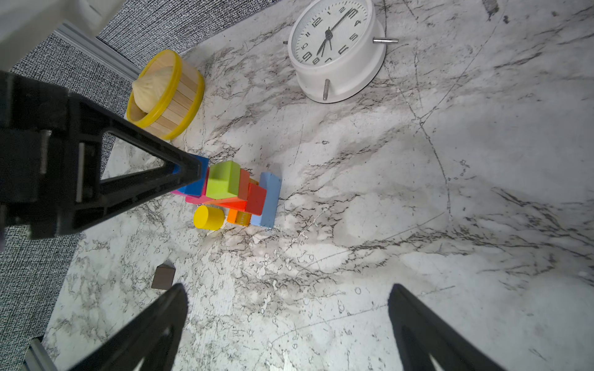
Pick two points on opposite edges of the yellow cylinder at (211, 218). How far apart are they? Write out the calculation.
True span ≈ 4.0 cm
Edge pixels: (194, 215), (223, 221)
Span in pixels = √((223 − 194)² + (221 − 215)²) = 30 px
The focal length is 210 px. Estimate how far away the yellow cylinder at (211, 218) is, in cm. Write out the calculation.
Distance = focal length × true span ÷ span in pixels = 210 × 4.0 ÷ 30 = 28.0 cm
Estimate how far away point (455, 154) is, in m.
0.186
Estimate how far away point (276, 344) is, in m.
0.218
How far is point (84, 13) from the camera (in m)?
0.109
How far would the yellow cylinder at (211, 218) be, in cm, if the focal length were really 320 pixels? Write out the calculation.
Distance = focal length × true span ÷ span in pixels = 320 × 4.0 ÷ 30 = 42.7 cm
